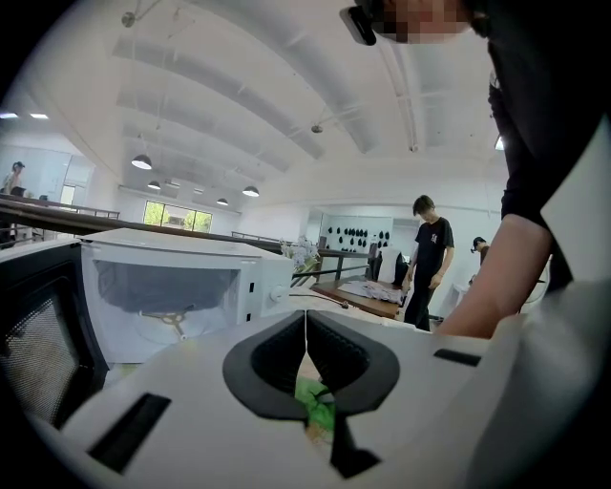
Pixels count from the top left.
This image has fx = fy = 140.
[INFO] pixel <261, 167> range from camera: 4.27 m.
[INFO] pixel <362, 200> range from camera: 3.14 m.
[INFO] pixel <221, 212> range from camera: 5.19 m.
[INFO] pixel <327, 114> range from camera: 2.18 m.
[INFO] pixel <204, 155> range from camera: 3.40 m.
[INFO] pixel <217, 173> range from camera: 4.38 m.
